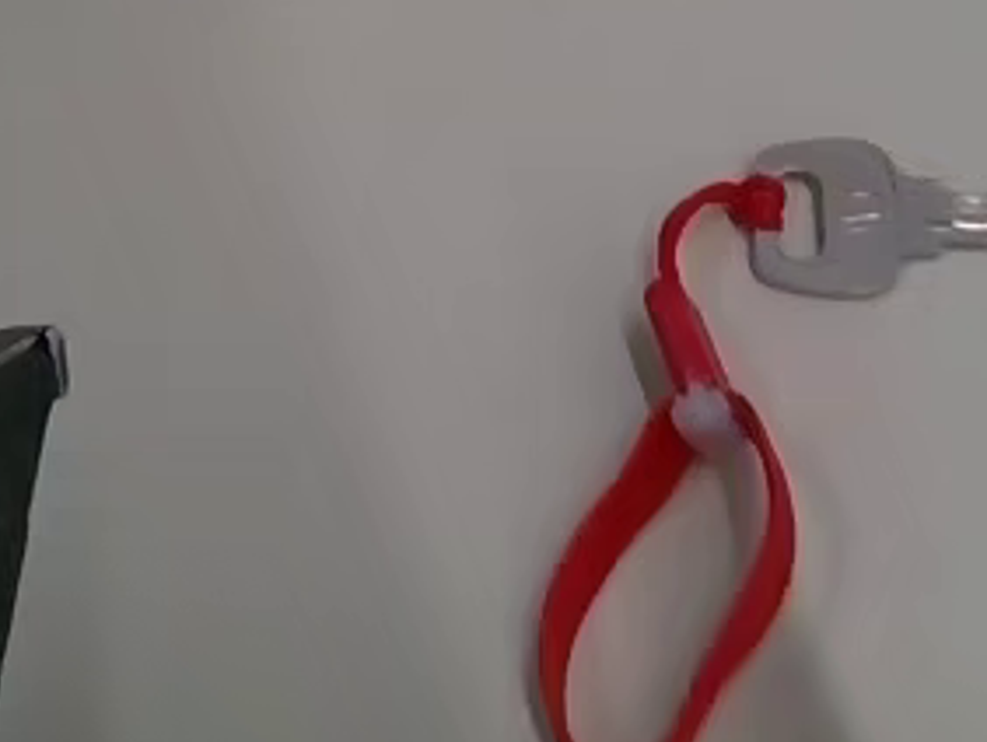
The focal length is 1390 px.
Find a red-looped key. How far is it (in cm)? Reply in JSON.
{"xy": [663, 456], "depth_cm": 15.3}
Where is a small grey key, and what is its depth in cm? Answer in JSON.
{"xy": [880, 218], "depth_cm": 17.3}
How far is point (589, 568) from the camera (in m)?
0.15
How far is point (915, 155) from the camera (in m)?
0.18
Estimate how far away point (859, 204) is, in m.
0.17
